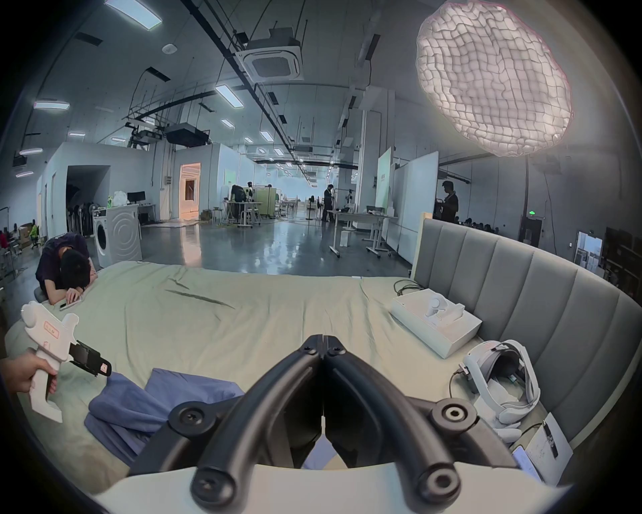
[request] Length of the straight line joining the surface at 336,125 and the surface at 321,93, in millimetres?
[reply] Roughly 1639 millimetres in a straight line.
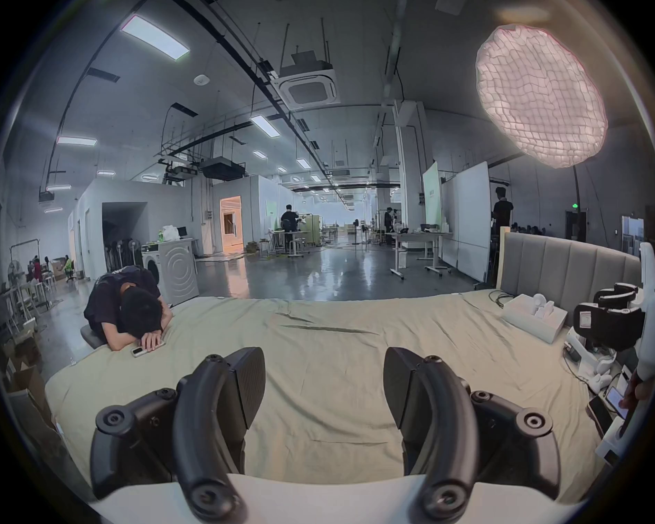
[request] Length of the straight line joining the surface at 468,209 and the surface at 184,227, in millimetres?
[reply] Roughly 8392 millimetres in a straight line.
